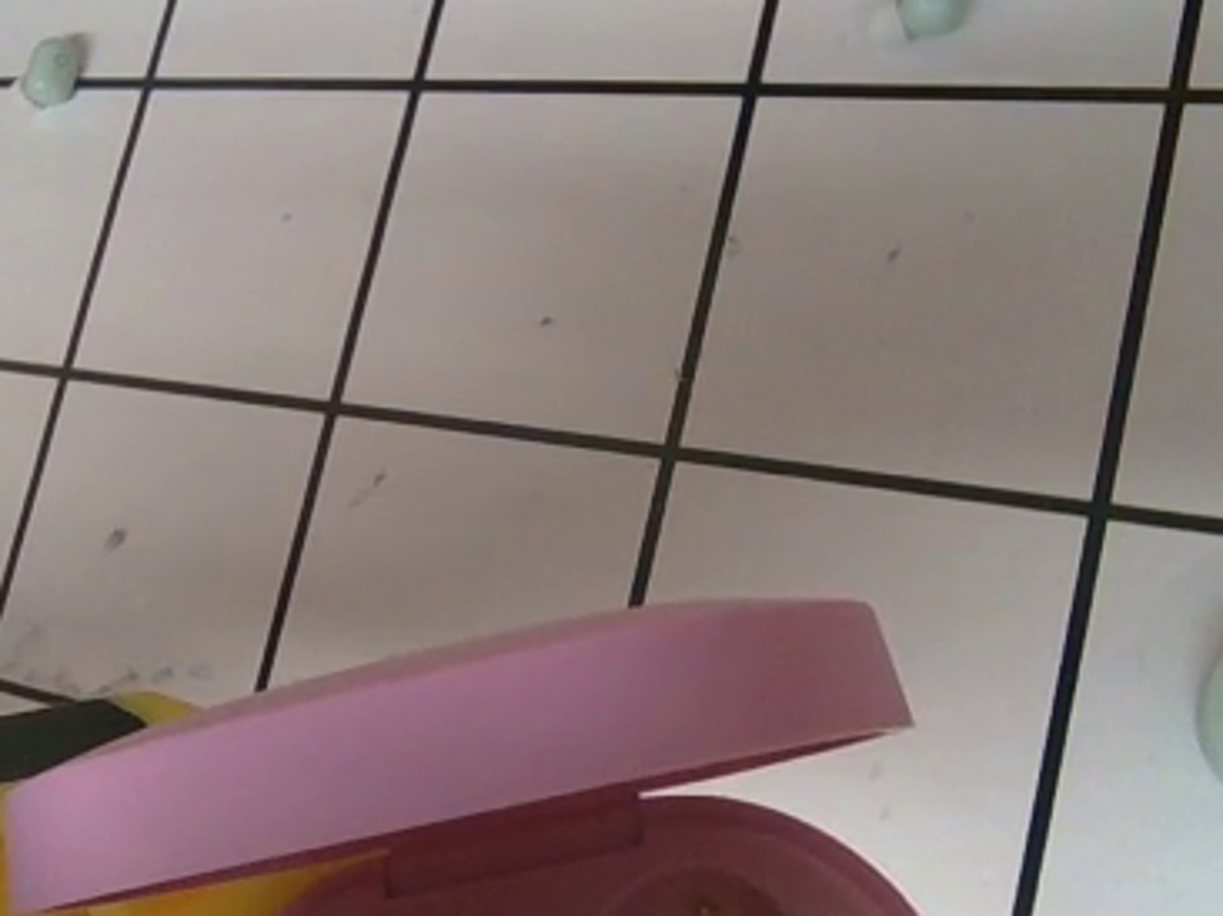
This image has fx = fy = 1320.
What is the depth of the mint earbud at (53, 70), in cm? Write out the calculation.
Real span ≈ 2.7 cm
Opposite edges: (37, 109), (69, 36)
Span in pixels = √((69 − 37)² + (109 − 36)²) = 80 px
Distance from the camera = focal length × real span ÷ span in pixels = 1320 × 2.7 ÷ 80 = 44.6 cm
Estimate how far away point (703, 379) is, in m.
0.34
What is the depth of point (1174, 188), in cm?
30.0
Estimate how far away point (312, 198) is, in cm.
39.5
